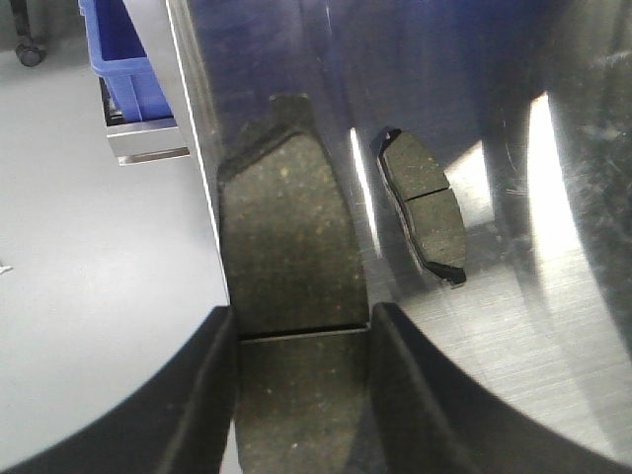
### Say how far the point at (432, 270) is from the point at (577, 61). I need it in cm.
20.7 cm

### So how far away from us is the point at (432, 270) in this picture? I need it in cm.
31.5 cm

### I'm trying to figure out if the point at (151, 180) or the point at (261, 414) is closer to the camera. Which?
the point at (261, 414)

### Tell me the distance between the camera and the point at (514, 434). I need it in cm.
6.7 cm

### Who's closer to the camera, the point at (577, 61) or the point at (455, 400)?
the point at (455, 400)

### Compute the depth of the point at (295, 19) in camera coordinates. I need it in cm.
39.1 cm

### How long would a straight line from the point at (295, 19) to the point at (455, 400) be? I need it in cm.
36.5 cm

